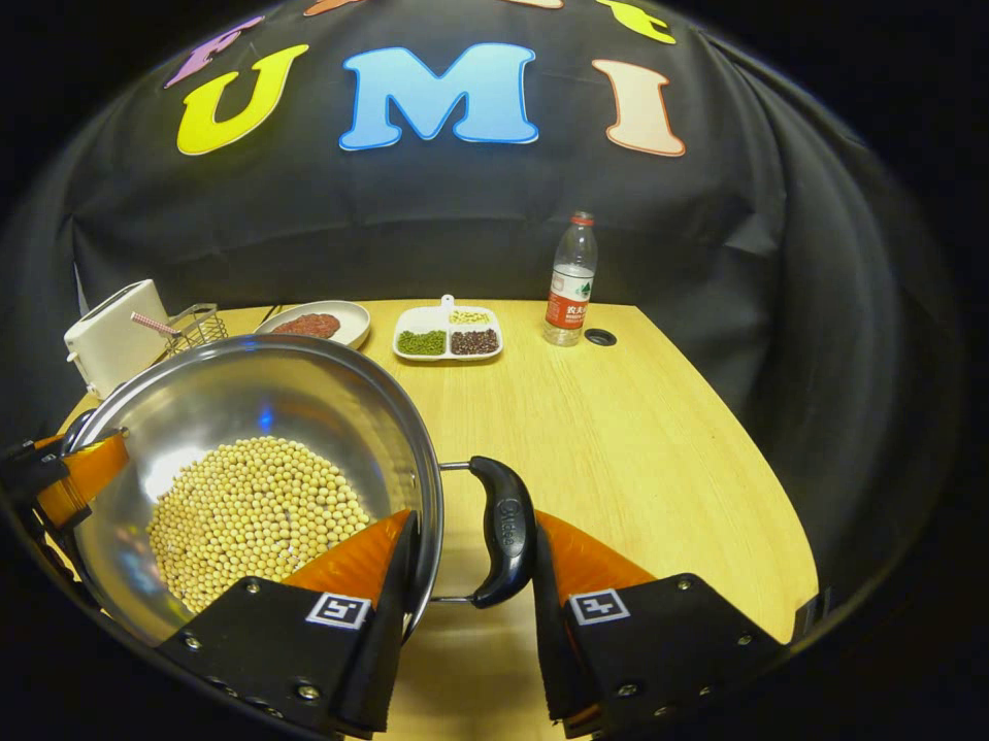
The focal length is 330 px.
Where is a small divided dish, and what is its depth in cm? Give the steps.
Position in the image: (425, 320)
Opposite edges: (395, 329), (500, 326)
Apparent size = √((500 - 395)² + (329 - 326)²) = 105 px
Real size ≈ 16.7 cm
Distance = focal length · real size / apparent size = 330 · 16.7 / 105 = 52.5 cm
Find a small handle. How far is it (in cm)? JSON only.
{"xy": [507, 512], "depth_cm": 12.1}
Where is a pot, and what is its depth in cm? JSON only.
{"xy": [288, 386], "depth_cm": 22.0}
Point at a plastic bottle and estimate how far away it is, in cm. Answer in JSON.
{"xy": [577, 253], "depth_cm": 41.2}
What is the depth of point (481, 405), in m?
0.39
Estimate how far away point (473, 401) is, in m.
0.40
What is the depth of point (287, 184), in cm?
45.7
